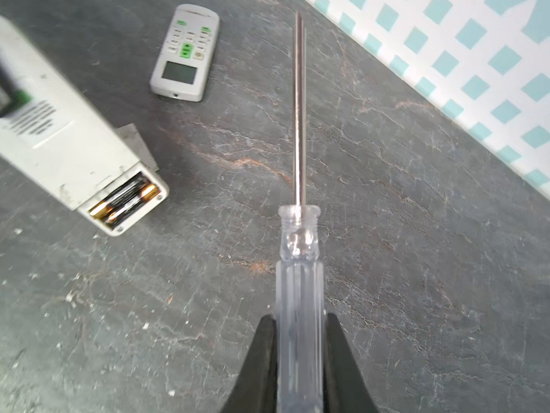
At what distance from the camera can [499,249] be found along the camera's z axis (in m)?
0.32

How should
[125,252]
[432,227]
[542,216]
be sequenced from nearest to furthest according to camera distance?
[125,252] < [432,227] < [542,216]

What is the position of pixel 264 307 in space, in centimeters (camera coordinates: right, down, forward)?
(-0.8, 8.9, 25.4)

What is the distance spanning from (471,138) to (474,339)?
0.28 meters

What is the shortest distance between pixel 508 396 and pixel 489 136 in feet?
1.17

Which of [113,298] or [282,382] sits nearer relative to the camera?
[282,382]

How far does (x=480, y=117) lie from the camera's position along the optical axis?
1.294 feet

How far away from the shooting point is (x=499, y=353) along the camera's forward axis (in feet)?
0.90

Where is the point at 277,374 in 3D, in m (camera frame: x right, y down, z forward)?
(0.001, 0.049, 0.084)

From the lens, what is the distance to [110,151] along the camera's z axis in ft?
0.64

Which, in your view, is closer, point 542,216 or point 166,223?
point 166,223

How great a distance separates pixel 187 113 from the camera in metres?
0.31

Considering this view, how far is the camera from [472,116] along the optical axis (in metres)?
0.40

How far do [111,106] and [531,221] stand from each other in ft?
1.90

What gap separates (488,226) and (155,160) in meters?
0.43

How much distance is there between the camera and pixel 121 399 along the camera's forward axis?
0.712 feet

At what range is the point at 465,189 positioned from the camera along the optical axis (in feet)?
1.13

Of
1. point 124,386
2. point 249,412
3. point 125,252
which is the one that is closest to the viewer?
point 249,412

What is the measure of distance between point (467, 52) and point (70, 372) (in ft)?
1.88

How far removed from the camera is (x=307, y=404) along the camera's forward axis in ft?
0.26

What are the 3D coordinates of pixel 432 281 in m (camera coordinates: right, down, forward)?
(0.187, 0.082, 0.290)

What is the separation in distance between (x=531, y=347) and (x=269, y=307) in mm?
314

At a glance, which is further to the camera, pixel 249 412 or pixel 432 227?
pixel 432 227
